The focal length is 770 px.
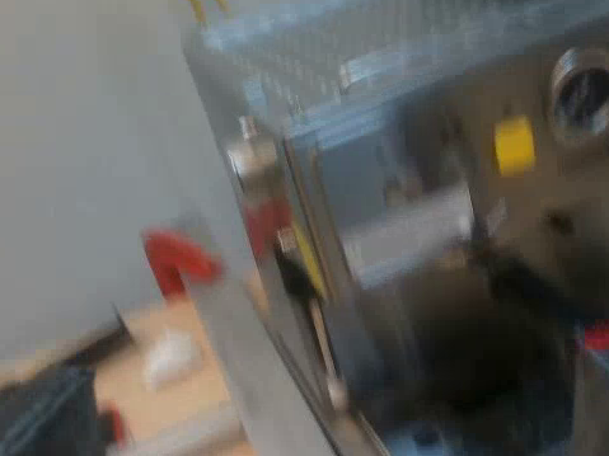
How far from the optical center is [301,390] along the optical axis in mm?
603

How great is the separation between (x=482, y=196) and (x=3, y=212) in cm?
63.9

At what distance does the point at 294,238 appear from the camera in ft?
1.328

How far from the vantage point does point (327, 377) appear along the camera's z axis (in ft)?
1.754

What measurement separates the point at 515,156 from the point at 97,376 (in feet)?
1.767

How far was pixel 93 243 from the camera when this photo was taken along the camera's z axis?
2.990 feet

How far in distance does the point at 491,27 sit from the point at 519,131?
56 mm

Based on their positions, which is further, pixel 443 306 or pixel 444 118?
pixel 443 306

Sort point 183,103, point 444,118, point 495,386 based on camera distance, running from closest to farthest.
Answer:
point 444,118 → point 495,386 → point 183,103

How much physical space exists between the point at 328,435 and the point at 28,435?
47.5 centimetres

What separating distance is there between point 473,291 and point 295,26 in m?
0.227

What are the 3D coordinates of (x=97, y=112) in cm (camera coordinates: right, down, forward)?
(-22.7, -12.7, 85.3)

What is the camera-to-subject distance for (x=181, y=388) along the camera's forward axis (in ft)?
2.374

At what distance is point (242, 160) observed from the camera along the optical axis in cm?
41.6

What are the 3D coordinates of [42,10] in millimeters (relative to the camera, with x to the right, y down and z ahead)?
(-265, -220, 790)

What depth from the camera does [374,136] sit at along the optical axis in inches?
13.81

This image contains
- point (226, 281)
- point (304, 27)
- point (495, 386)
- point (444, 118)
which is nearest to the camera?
point (444, 118)

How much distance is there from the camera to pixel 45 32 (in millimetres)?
800

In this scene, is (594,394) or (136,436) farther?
(136,436)

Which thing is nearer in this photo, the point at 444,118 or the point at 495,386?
the point at 444,118

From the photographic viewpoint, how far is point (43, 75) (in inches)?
32.17

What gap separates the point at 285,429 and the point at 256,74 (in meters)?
0.272

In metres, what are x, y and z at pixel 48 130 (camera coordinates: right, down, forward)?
(-0.276, -0.106, 0.842)
